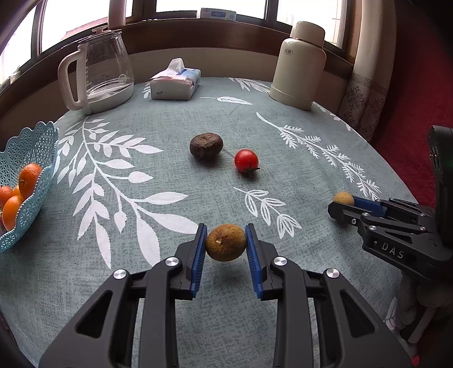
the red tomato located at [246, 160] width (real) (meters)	0.027
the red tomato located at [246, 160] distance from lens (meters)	0.184
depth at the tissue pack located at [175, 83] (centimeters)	30.6
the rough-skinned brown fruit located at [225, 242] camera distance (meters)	0.103
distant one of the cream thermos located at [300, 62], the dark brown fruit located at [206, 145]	cream thermos
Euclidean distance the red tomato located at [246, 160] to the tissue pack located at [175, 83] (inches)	9.9
